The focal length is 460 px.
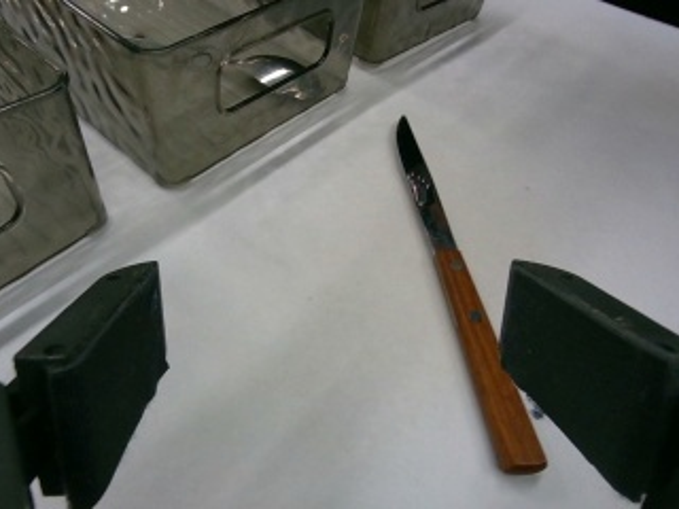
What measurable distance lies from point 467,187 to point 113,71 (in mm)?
193

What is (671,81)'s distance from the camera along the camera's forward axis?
0.389 meters

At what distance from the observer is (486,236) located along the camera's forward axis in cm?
24.9

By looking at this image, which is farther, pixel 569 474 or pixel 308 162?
pixel 308 162

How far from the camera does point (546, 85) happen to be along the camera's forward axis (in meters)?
0.353

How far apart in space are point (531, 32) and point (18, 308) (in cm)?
42.5

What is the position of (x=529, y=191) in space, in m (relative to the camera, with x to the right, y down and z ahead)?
(0.109, -0.036, 0.277)

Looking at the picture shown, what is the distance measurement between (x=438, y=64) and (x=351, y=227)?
18.1 centimetres

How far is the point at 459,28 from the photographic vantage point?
0.387 m

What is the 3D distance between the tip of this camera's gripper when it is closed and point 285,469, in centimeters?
8.7

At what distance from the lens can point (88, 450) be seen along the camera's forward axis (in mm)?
64

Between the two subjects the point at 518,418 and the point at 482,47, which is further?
the point at 482,47

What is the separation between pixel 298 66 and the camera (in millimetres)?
293

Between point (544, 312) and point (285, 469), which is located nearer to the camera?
point (544, 312)

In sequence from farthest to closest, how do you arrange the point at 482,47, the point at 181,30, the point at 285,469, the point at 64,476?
the point at 482,47 → the point at 181,30 → the point at 285,469 → the point at 64,476

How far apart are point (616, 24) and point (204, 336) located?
0.466m

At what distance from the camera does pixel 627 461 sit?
7.3cm

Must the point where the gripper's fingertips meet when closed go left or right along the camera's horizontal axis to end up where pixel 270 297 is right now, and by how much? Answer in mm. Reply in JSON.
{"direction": "left", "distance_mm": 30}

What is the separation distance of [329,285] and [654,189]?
220 millimetres

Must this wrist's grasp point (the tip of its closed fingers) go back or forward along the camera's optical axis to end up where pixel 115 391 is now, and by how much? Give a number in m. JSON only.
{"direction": "back", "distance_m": 0.043}

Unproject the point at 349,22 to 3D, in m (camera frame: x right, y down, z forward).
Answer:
(0.005, -0.132, 0.263)

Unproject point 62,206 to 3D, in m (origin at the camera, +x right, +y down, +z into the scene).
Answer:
(-0.116, -0.020, 0.182)

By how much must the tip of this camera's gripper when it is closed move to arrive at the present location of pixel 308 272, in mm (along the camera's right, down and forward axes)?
(-14, 1, 102)

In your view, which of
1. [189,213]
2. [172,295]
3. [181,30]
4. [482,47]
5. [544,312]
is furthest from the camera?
[482,47]

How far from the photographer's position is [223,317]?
7.64 inches

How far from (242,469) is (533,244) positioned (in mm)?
183

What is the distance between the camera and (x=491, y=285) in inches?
9.05
